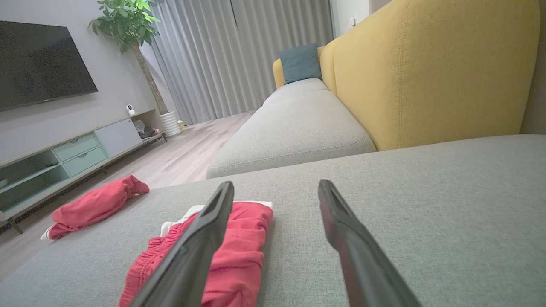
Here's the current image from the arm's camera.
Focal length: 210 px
The distance between the lens and pixel (400,160) is 365 mm.
Comparing pixel (441,100) and pixel (67,71), the smaller distance from the camera belongs to pixel (441,100).
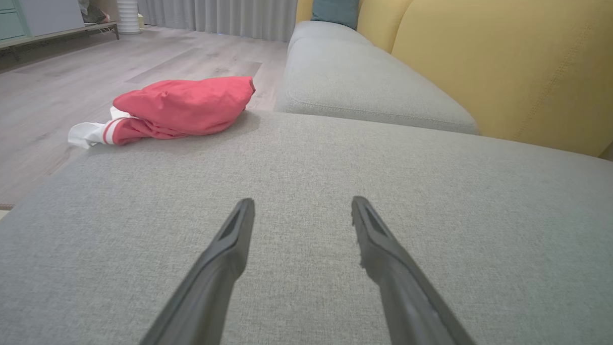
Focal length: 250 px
The distance between the lens and pixel (205,134) is 332 mm.
Comparing pixel (292,140) and pixel (207,232), the smaller distance from the camera belongs to pixel (207,232).
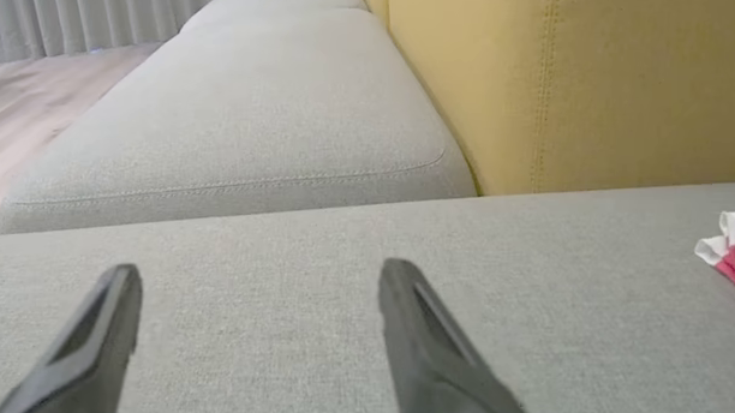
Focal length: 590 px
The distance between the lens and pixel (142,34) is 3620 mm.
Comparing pixel (127,124) and pixel (649,96), the smaller distance from the camera belongs to pixel (649,96).
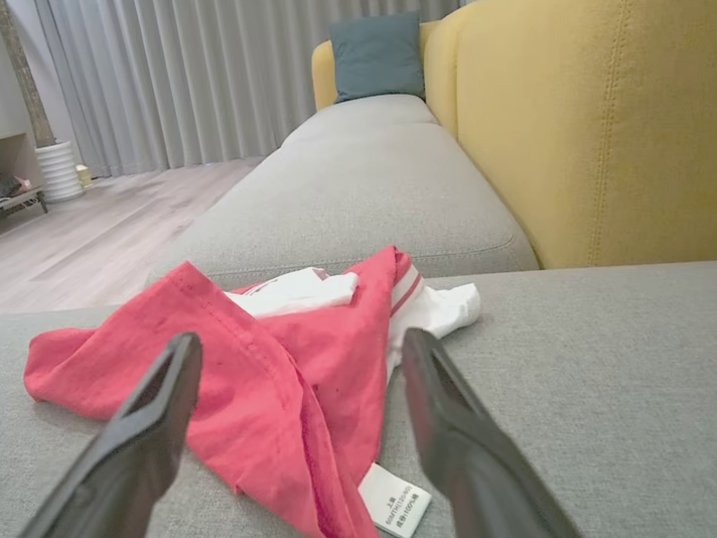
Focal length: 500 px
The distance between the lens and pixel (148,74) is 3684 mm.
Comparing pixel (498,14) and pixel (248,488), the smaller distance from the camera belongs to pixel (248,488).
